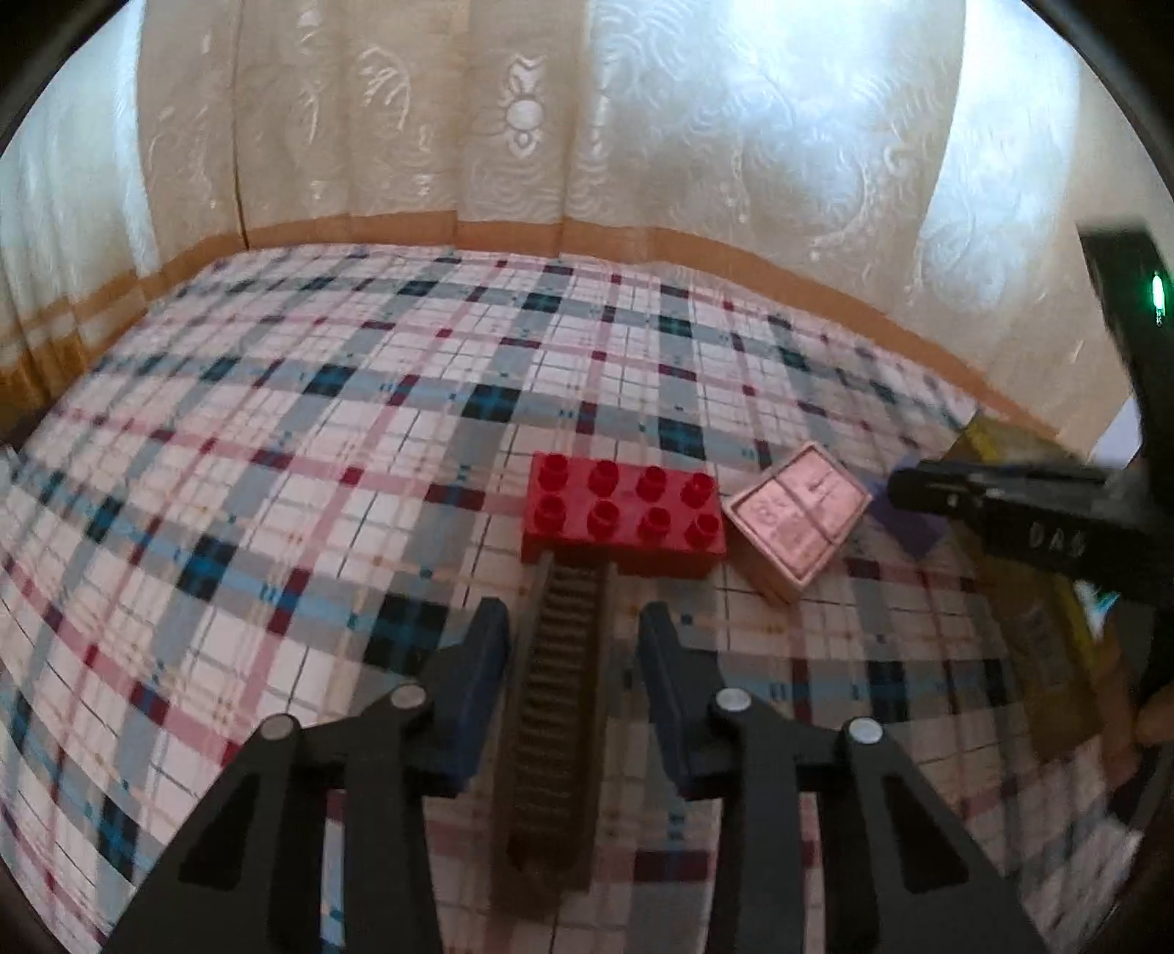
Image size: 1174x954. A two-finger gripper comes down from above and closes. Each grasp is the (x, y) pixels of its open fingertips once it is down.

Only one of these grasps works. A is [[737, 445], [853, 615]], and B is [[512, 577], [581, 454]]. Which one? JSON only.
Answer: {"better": "A", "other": "off_balance"}

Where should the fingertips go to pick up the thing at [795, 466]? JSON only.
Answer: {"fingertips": [[718, 457], [822, 650]]}

